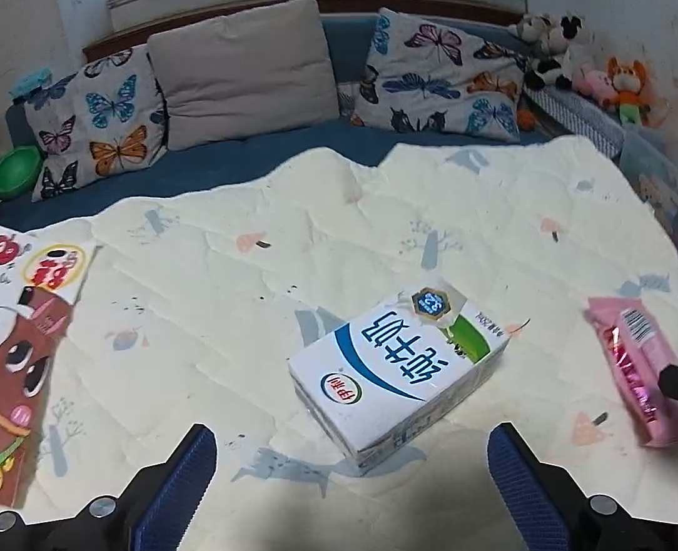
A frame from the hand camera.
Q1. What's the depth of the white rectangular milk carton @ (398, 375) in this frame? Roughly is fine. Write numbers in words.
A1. One hundred eighty millimetres.

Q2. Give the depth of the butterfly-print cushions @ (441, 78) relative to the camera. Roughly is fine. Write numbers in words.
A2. One thousand one hundred eighty-five millimetres.

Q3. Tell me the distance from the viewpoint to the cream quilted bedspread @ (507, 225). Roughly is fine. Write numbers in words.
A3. Three hundred twenty-five millimetres.

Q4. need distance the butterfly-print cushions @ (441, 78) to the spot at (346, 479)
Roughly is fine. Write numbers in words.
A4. One thousand three hundred thirty millimetres.

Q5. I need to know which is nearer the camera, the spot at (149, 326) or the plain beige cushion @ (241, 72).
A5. The spot at (149, 326).

